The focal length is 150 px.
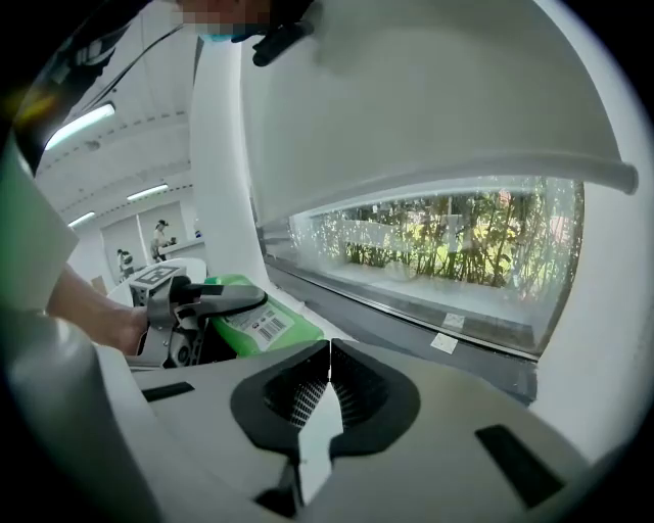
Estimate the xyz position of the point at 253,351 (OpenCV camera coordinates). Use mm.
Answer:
(-76, 92, 135)

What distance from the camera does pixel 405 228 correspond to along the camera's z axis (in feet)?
1.232

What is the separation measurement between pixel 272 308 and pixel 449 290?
0.412 meters

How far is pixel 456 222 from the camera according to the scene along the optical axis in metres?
0.269

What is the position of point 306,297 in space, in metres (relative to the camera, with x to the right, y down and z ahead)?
(-0.077, 0.125, 0.522)

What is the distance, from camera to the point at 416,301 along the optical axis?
353mm

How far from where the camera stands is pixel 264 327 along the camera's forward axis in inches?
6.14

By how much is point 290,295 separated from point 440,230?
22.21 inches

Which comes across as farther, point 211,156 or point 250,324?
point 211,156

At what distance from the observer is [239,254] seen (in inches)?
23.39

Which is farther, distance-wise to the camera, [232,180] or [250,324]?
[232,180]

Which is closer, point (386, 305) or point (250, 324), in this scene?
point (250, 324)

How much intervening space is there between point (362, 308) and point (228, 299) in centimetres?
31.9

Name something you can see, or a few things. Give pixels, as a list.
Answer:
- window [460,235]

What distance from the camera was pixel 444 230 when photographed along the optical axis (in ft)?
0.969

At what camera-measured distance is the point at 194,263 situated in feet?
2.624

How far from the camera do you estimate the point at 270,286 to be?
0.698 meters

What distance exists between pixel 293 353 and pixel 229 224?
0.636 metres
